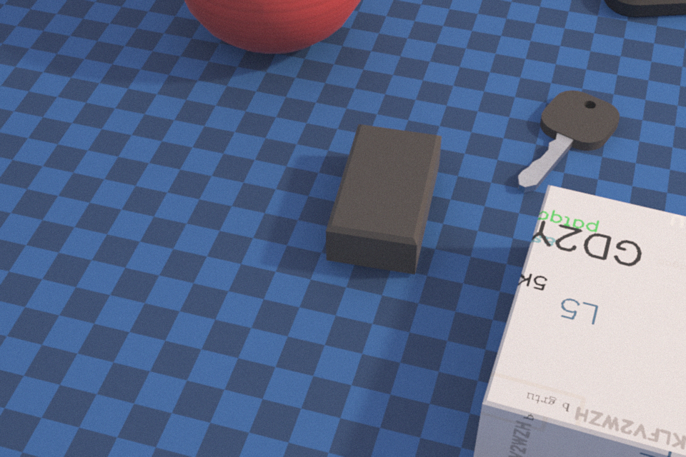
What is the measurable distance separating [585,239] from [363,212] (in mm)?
63

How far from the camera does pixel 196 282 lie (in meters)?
0.312

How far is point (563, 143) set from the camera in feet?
1.138

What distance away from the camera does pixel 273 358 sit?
29.4 cm

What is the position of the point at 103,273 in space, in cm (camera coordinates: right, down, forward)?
(-6.9, 1.3, 31.5)

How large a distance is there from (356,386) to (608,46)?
171 mm

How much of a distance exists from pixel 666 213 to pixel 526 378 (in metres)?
0.070

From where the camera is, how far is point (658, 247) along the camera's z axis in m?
0.285

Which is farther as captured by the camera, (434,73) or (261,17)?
(434,73)

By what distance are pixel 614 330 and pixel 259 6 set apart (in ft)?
0.509

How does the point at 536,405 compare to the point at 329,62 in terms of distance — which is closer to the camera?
the point at 536,405

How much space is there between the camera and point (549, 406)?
252 millimetres

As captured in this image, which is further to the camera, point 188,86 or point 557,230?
point 188,86

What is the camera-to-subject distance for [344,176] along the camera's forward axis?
0.321 m

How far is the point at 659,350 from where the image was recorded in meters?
0.263

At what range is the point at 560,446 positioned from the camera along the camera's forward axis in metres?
0.255

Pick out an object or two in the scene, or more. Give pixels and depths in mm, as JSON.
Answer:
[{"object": "key", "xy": [569, 130], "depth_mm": 350}]

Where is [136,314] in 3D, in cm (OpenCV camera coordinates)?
(-5.8, 2.4, 30.4)
